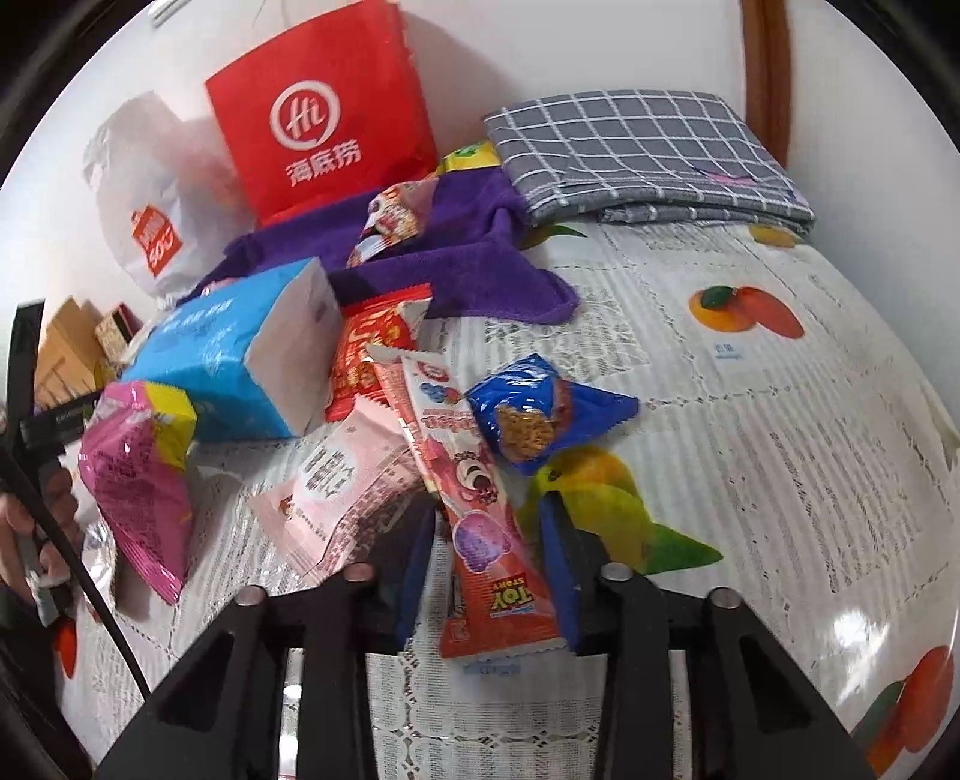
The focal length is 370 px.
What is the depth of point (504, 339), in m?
0.19
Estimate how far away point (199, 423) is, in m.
0.17
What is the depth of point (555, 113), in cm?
32.0
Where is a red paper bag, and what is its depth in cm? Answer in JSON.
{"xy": [321, 112], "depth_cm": 26.5}
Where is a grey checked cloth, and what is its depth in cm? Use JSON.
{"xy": [631, 155], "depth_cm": 29.1}
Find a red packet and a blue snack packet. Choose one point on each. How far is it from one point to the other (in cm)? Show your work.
Red packet: pixel (391, 318), depth ≈ 17.6 cm
Blue snack packet: pixel (528, 413), depth ≈ 13.0 cm
Gap in the image plane ≈ 7.7 cm
Depth gap = 17.6 − 13.0 = 4.6 cm
Total distance = √(gap in the image plane² + depth gap²) = √(7.7² + 4.6²) = 9.0 cm
